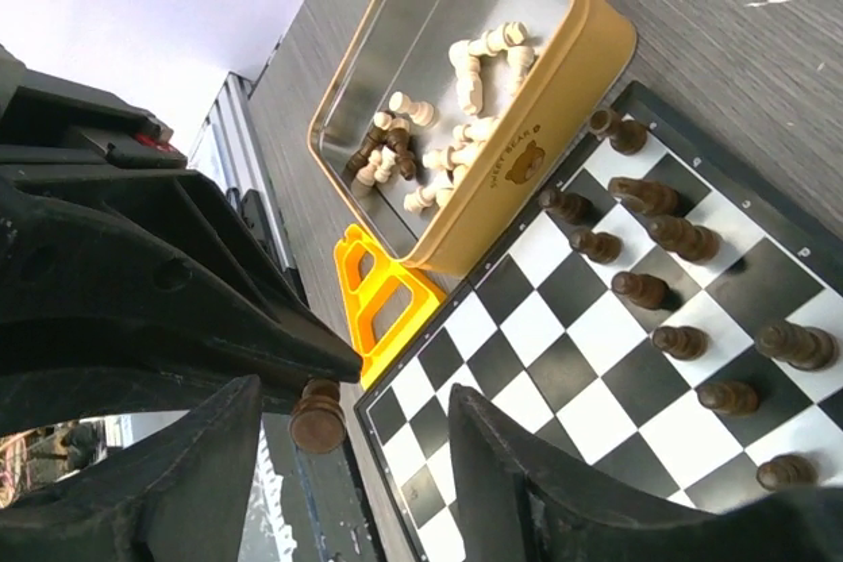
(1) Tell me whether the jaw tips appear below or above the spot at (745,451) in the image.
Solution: Above.
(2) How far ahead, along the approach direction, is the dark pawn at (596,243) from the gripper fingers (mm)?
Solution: About 132 mm.
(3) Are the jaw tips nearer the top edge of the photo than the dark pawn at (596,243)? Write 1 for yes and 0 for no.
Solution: 0.
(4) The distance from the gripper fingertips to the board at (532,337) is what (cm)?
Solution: About 20.3 cm.
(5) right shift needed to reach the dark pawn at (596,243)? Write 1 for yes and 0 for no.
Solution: 1
